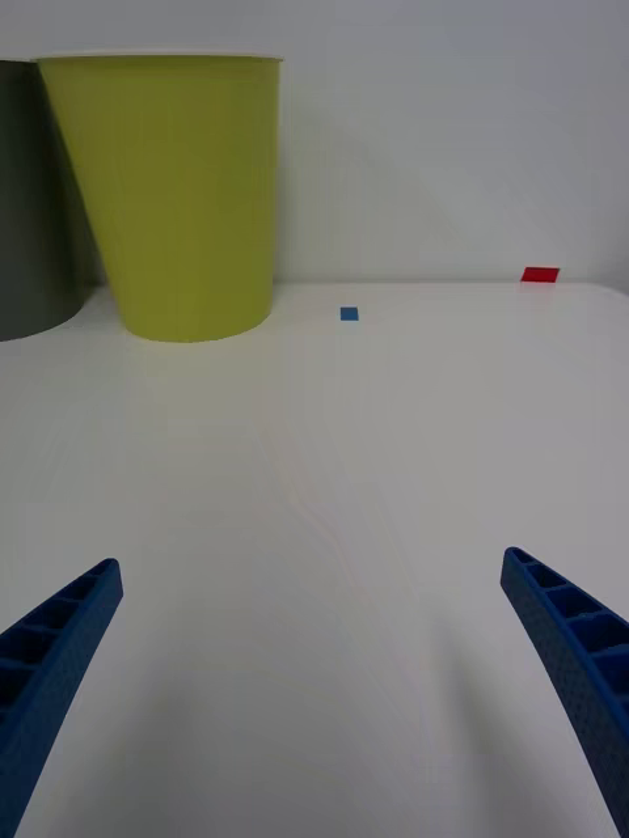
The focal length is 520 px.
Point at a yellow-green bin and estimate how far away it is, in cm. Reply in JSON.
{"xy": [177, 185], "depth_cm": 40.5}
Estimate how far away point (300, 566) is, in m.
0.265
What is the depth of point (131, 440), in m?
0.359
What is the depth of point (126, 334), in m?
0.511
